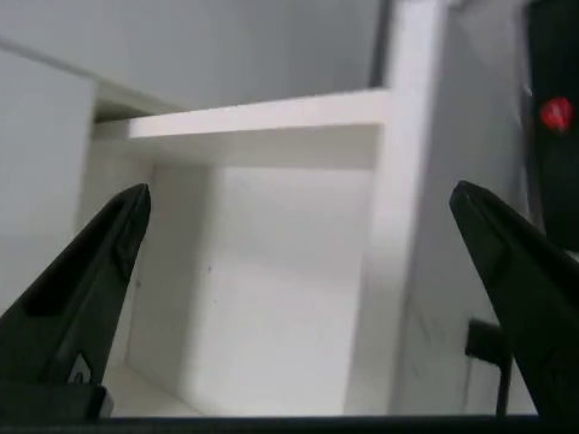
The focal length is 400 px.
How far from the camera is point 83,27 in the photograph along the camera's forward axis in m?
0.31

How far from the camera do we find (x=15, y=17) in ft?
0.90

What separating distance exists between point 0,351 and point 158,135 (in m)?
0.27

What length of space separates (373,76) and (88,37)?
433mm

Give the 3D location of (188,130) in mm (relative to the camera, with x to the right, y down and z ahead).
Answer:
(-75, -64, 292)

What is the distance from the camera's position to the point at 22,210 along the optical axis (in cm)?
28.4

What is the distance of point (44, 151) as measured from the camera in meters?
0.29

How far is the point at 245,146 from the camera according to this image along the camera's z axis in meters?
0.31

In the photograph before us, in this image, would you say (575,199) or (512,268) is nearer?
(512,268)

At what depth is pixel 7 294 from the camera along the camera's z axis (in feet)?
0.92

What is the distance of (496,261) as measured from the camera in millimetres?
107

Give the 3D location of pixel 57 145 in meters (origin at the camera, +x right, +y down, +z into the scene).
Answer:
(-0.182, -0.056, 0.300)

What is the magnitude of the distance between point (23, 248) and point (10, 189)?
0.04 meters

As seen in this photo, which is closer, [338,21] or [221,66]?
[221,66]

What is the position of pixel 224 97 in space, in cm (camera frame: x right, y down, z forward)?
(-6.8, -12.7, 41.5)

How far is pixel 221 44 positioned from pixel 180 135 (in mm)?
159

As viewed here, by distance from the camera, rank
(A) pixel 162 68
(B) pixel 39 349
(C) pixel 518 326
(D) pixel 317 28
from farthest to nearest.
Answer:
1. (D) pixel 317 28
2. (A) pixel 162 68
3. (C) pixel 518 326
4. (B) pixel 39 349

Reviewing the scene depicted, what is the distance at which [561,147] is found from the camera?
401 millimetres

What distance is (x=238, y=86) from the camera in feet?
1.40

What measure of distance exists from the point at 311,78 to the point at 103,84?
0.28 meters

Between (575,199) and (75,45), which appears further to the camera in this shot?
(575,199)

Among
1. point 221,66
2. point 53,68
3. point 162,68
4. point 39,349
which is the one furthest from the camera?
point 221,66

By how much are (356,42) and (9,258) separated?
0.52 meters
